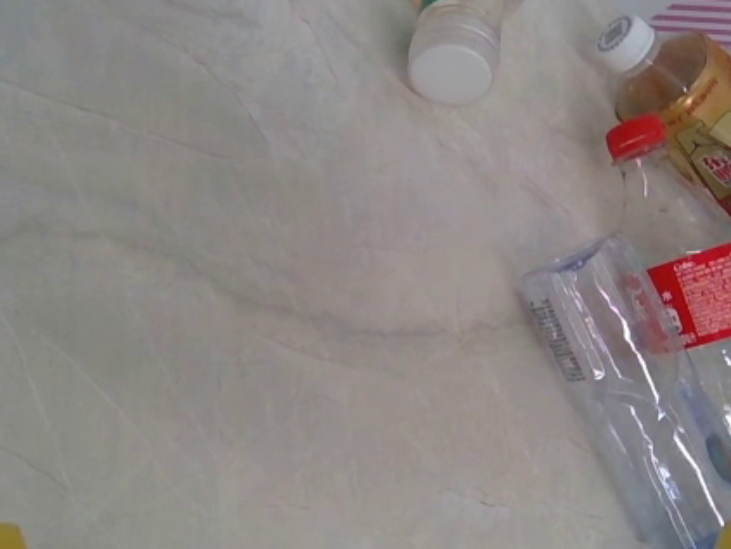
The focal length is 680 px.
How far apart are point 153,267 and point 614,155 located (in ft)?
0.87

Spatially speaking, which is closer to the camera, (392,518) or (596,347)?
(392,518)

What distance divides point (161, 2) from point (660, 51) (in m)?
0.30

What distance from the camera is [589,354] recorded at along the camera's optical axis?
307mm

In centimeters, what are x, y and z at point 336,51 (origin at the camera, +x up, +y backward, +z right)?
(10.2, -31.4, -1.3)

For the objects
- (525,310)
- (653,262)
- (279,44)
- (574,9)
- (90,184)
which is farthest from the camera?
(574,9)

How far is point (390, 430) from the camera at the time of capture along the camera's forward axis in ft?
0.88

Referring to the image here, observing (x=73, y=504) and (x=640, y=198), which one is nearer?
(x=73, y=504)

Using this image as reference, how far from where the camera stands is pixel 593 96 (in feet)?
1.41

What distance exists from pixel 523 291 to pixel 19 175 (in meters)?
0.22

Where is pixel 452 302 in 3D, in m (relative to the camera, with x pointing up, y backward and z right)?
(-0.013, -0.309, 0.040)

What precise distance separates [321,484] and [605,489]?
16.2cm

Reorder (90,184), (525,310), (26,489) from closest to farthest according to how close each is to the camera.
(26,489) → (90,184) → (525,310)

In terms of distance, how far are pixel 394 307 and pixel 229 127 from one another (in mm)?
99

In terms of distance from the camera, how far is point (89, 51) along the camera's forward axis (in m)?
0.24

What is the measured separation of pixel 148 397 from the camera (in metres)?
0.22

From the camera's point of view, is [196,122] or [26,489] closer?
[26,489]

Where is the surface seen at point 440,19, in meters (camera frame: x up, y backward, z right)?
(0.112, -0.304, 0.033)

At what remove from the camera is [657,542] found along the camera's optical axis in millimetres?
339

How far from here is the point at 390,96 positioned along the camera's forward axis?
0.33 metres

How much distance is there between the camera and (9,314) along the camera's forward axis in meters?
0.20

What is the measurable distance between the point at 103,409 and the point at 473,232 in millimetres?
191

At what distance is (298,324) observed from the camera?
259 millimetres
